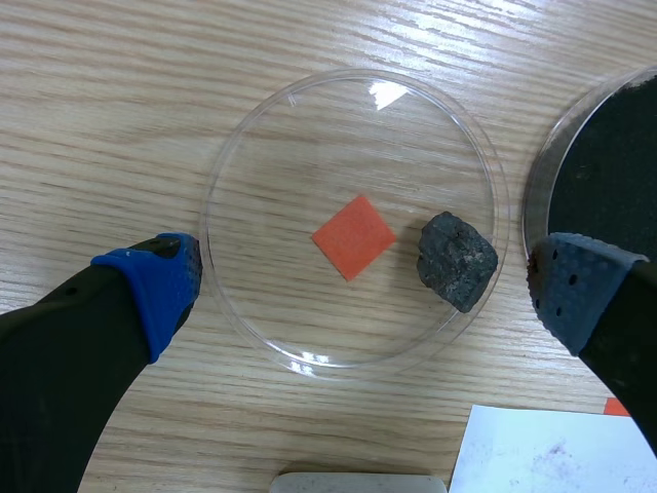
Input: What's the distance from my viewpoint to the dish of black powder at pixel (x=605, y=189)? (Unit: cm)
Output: Approx. 13.4 centimeters
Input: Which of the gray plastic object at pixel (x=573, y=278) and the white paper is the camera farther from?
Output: The white paper
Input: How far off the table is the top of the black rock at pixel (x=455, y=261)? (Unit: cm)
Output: Approx. 1.9 centimeters
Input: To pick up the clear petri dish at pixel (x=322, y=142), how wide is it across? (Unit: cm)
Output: Approx. 10.0 centimeters
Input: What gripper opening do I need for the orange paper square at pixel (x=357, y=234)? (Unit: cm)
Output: Approx. 2.1 centimeters
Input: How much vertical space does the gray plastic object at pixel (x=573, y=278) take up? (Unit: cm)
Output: Approx. 5.8 centimeters
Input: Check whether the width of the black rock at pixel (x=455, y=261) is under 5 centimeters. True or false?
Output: True
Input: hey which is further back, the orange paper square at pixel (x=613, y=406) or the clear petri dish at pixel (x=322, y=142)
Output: The orange paper square
